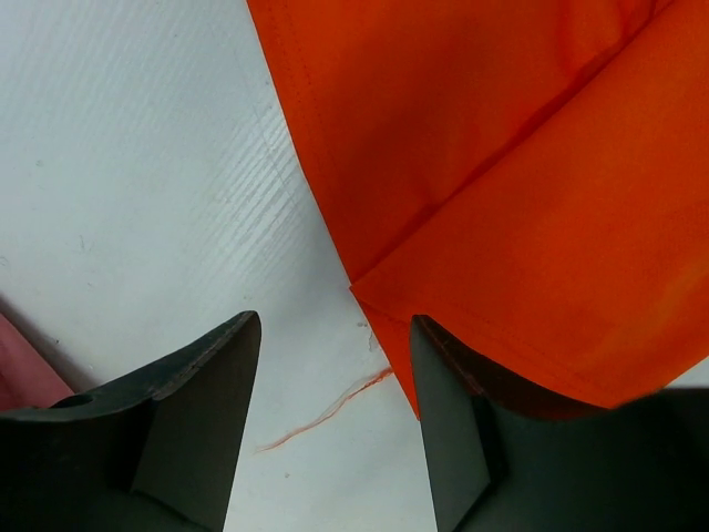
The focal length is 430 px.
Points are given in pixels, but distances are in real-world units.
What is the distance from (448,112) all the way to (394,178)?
3.4 centimetres

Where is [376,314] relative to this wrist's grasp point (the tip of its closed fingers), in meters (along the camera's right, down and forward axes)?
(0.018, 0.003, 0.059)

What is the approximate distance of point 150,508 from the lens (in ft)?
0.238

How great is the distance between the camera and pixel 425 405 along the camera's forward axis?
0.119 metres

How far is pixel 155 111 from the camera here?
0.597 ft

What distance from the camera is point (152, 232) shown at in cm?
20.0

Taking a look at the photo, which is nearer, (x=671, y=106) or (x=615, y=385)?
(x=671, y=106)

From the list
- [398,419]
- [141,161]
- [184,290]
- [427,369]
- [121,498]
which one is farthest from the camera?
[398,419]

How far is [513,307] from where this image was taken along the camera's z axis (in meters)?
0.203

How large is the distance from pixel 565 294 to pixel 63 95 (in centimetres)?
23.7

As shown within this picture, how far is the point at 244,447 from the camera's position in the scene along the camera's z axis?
0.242 m

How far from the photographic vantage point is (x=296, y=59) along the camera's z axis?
17.2cm

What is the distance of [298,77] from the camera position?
0.573 feet

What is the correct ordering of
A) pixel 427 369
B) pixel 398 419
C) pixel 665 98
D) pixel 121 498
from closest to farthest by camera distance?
1. pixel 121 498
2. pixel 427 369
3. pixel 665 98
4. pixel 398 419

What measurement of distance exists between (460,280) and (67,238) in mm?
186

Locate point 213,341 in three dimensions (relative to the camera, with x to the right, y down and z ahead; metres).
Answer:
(-0.036, 0.018, 0.113)

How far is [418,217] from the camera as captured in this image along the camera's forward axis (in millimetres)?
193

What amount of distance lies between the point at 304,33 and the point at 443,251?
107mm

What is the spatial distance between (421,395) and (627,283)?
0.426ft

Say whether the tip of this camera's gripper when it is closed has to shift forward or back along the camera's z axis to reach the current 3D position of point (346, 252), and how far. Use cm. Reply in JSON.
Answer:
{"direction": "forward", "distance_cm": 5.1}

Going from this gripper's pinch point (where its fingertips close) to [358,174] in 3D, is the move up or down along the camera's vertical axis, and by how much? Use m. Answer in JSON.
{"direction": "up", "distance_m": 0.059}

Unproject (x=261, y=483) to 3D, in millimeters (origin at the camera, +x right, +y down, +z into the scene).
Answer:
(-51, 123, 251)

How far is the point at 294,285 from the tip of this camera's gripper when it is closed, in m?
0.063

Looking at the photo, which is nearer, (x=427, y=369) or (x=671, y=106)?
(x=427, y=369)

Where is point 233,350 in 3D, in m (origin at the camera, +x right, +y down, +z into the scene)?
(-0.032, 0.021, 0.118)

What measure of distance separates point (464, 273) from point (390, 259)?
35mm

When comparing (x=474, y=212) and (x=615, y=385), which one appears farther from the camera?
(x=615, y=385)
